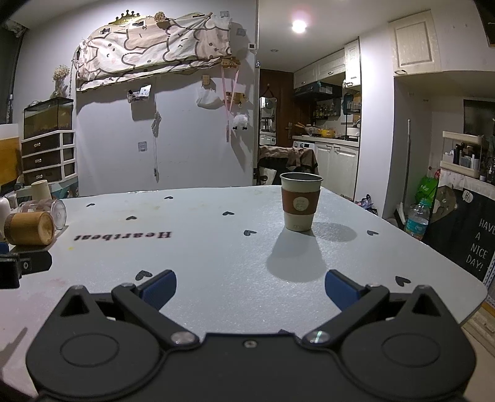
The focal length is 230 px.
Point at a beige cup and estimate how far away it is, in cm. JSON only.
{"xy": [299, 187], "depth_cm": 41.0}
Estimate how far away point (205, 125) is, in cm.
124.2
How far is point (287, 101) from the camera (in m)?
3.345
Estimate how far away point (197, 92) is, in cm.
116.4
